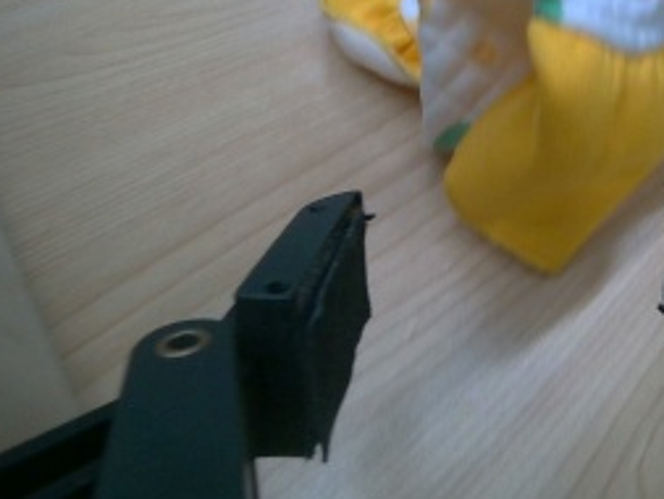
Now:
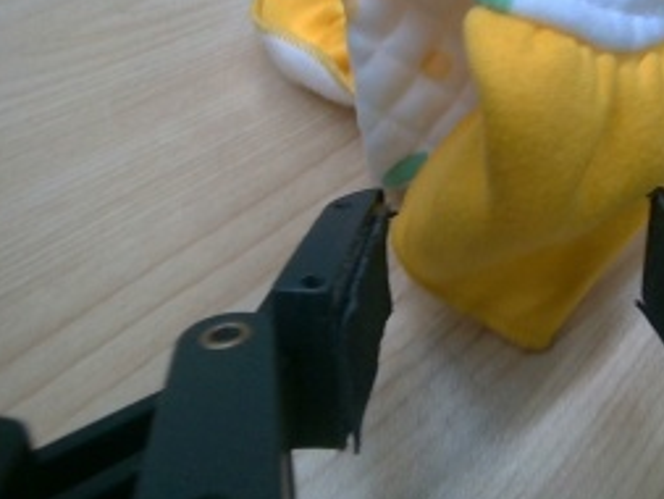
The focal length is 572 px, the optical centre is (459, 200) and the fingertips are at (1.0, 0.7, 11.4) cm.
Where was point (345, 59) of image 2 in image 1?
[403, 45]
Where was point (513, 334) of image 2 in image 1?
[534, 263]
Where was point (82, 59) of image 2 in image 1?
[171, 35]
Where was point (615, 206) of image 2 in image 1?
[619, 166]
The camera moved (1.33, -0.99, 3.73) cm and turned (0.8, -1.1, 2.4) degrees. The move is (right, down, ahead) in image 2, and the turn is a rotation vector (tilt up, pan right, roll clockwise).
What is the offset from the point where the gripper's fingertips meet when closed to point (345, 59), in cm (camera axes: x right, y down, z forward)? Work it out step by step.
Match in image 1: (403, 45)
Lens distortion: small
Without the rotation = (403, 45) rotated by (-0.8, 1.1, -2.4) degrees = (408, 56)
Disparity in x = 408 − 345 = 63 px
Pixels from centre = 408 − 459 = -51 px
Depth = (focal length × move right − pixels from centre × move ahead) / disparity = (572 × 1.33 − (-51) × 3.73) / 63 = (760.76 − (-190.23)) / 63 = 950.99 / 63 = 15.1 cm
Right of the camera = (x − centre x) × depth / focal length = (345 − 459) × 15.1 / 572 = -3.0 cm
Down from the camera = (y − centre y) × depth / focal length = (59 − 200) × 15.1 / 572 = -3.7 cm
Offset = (right, down, depth) − fingertips = (-3.0, -3.7, 15.1) − (1.0, 0.7, 11.4) = (-4.0, -4.4, 3.7) cm
If I closed now, would that point be between the fingertips? no
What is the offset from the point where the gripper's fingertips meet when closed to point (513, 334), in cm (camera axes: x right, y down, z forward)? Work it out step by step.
Match in image 1: (534, 263)
Lens distortion: small
Without the rotation = (534, 263) rotated by (-0.8, 1.1, -2.4) degrees = (548, 268)
Disparity in y = 268 − 334 = -66 px
Pixels from centre = 268 − 200 = 68 px
Depth = (focal length × move down − pixels from centre × move ahead) / disparity = (572 × (-0.99) − 68 × 3.73) / (-66) = (-566.28 − 253.64) / (-66) = -819.92 / (-66) = 12.4 cm
Right of the camera = (x − centre x) × depth / focal length = (513 − 459) × 12.4 / 572 = 1.2 cm
Down from the camera = (y − centre y) × depth / focal length = (334 − 200) × 12.4 / 572 = 2.9 cm
Offset = (right, down, depth) − fingertips = (1.2, 2.9, 12.4) − (1.0, 0.7, 11.4) = (0.2, 2.2, 1.0) cm
If I closed now, would that point be between the fingertips? no
